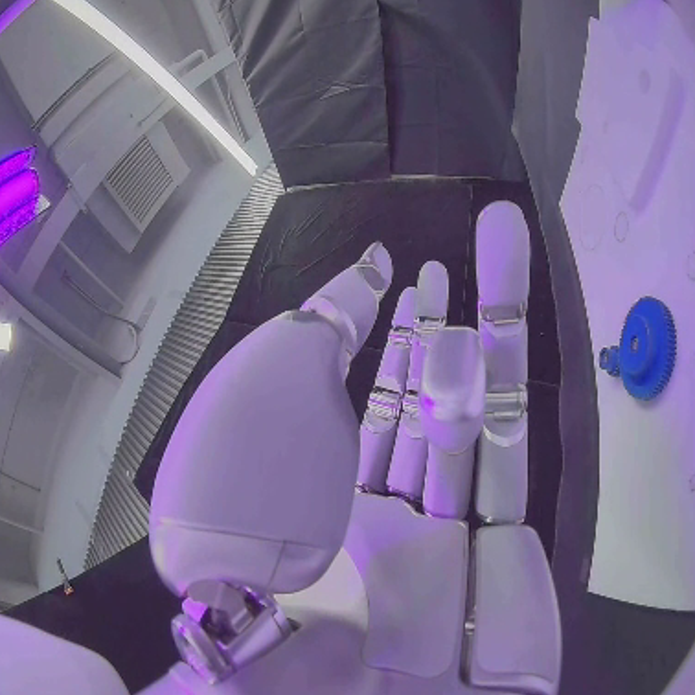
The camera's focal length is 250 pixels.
Compared with the spot at pixel x=447, y=164, is the spot at pixel x=199, y=241 closer to the camera? Answer: No.
Of the spot at pixel x=138, y=442 and the spot at pixel x=138, y=385, which sits deeper in the scene? Answer: spot at pixel x=138, y=385
From where this photo was taken, how far away is the spot at pixel x=151, y=197? Give it in cm. Answer: 129.7
Could you estimate how far the spot at pixel x=206, y=320 is from the camera? Give it in cm. Answer: 114.5
need distance the spot at pixel x=151, y=197 to the spot at pixel x=199, y=241
Give it in cm. Answer: 45.0
Estimate depth: the spot at pixel x=111, y=355. Give it in cm. Answer: 110.8
